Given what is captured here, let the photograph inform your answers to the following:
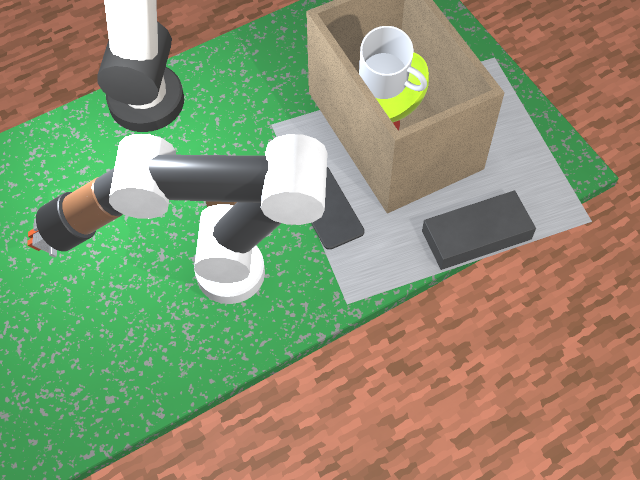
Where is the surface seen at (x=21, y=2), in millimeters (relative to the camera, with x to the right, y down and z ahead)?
(-903, -718, 2794)

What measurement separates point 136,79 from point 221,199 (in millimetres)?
380

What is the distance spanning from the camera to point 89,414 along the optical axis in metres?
1.44

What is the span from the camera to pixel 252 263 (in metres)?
1.53

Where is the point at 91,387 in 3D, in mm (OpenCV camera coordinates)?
(-362, 234, 1464)

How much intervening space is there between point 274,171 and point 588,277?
1310mm

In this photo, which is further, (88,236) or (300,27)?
(300,27)

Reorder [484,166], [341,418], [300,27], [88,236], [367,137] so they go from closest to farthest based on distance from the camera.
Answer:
[88,236] → [367,137] → [484,166] → [300,27] → [341,418]

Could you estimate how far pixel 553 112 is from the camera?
1.72 metres

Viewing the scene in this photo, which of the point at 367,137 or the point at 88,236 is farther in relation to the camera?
the point at 367,137

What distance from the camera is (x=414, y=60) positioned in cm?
160.2

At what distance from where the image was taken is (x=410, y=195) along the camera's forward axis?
63.04 inches

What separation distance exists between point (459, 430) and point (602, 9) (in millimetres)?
1393

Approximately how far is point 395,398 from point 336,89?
0.88 metres

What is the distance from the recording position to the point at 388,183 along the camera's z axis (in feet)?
5.05

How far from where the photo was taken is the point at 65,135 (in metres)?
1.70

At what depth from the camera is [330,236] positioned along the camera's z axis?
1.58 meters
